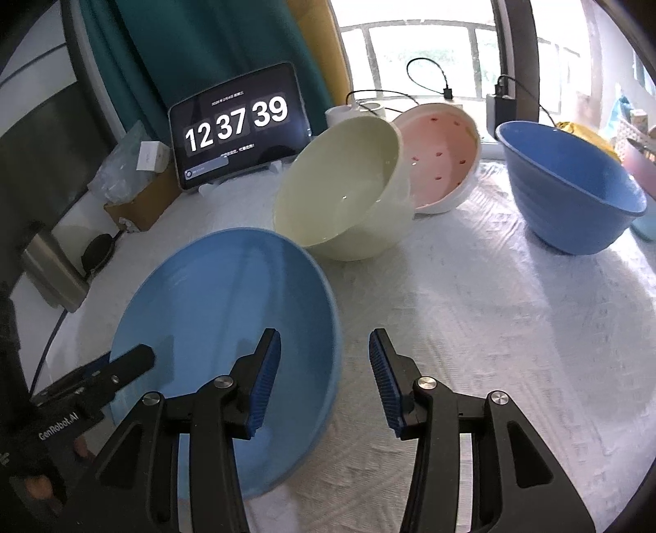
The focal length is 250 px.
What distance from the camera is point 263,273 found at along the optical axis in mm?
169

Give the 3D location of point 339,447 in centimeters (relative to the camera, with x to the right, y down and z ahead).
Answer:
(0.8, 10.1, 11.7)

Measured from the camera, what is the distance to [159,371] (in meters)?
0.15

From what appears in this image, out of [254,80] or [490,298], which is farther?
[254,80]

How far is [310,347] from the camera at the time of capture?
0.13 m

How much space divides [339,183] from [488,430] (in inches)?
8.36

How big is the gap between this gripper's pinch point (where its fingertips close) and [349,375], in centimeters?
3.8

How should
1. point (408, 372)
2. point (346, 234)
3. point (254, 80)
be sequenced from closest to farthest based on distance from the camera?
point (408, 372)
point (346, 234)
point (254, 80)

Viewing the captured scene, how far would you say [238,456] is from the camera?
0.10 m

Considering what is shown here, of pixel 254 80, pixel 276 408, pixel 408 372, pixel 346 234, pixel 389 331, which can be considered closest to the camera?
pixel 408 372

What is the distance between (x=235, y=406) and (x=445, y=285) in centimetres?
16.0

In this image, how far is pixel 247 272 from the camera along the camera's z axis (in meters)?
0.17

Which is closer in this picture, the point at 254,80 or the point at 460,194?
the point at 460,194

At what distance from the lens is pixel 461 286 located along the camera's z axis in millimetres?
168

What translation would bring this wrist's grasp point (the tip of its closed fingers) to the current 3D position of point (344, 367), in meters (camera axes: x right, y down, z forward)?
(0.011, 0.027, 0.022)

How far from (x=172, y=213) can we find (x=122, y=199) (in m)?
0.10

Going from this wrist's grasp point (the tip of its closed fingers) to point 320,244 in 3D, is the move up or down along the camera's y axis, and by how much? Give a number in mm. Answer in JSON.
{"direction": "up", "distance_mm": 50}

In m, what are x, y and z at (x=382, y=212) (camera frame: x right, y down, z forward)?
(0.032, -0.031, 0.136)

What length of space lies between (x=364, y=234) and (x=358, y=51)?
1.89 metres

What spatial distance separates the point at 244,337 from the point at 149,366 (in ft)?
0.24

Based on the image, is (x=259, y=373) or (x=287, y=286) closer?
(x=259, y=373)

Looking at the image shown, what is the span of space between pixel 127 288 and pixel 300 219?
0.26 meters

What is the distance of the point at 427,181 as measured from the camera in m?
0.24

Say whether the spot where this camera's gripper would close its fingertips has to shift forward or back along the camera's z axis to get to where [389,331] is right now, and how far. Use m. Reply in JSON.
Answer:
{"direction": "forward", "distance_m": 0.032}

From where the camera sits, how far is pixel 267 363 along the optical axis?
9.2cm

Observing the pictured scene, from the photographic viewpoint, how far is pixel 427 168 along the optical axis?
24.2 centimetres

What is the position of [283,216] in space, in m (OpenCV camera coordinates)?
(-0.034, -0.042, 0.203)
